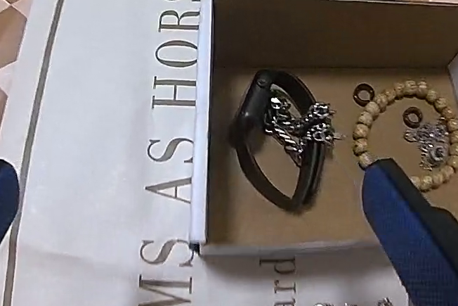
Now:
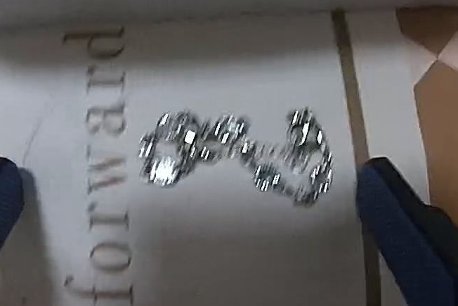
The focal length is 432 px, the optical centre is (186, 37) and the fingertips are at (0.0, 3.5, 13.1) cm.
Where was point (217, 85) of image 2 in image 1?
[344, 288]
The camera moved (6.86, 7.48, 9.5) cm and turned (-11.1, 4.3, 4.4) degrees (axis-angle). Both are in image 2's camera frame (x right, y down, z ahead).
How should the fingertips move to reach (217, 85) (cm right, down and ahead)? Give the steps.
Same point in image 1: (344, 288)
Lens distortion: too large to triangulate
Depth ≈ 12.6 cm
Right of the camera = (x - centre x) · depth / focal length = (217 - 186) · 12.6 / 432 = 0.9 cm
Down from the camera = (y - centre y) · depth / focal length = (85 - 37) · 12.6 / 432 = 1.4 cm
Offset = (right, down, depth) - fingertips = (0.9, 1.4, 12.6) - (0.0, 3.5, 13.1) = (0.9, -2.1, -0.5) cm
Between the fingers? no
